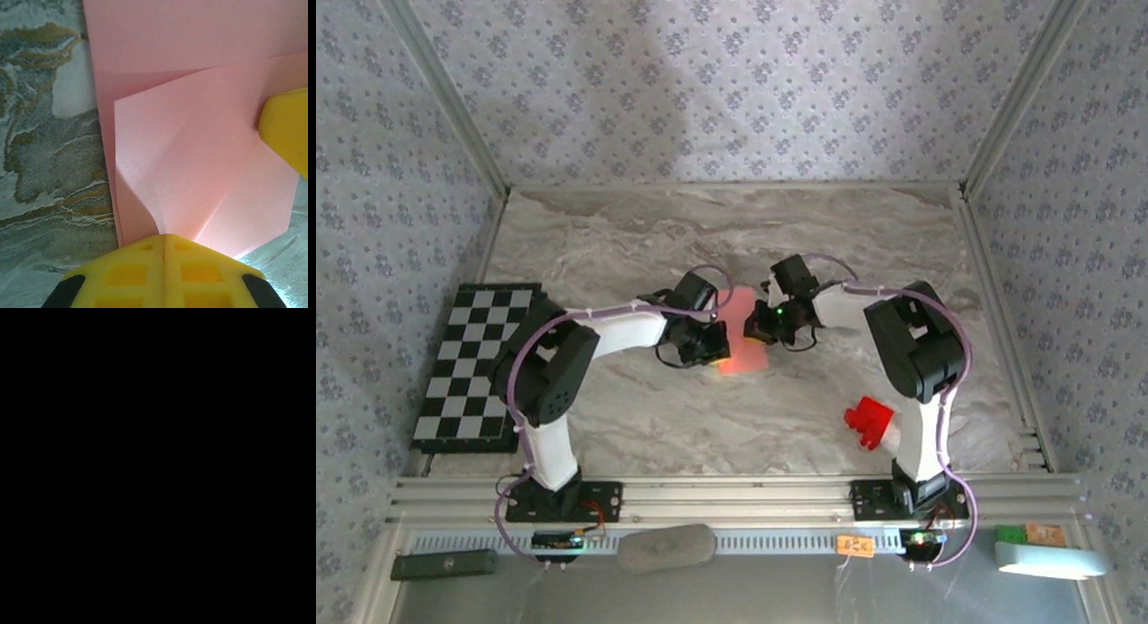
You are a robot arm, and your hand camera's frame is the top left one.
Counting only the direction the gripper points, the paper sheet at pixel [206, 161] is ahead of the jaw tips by 1 centimeter.
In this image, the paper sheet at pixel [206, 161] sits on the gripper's right.
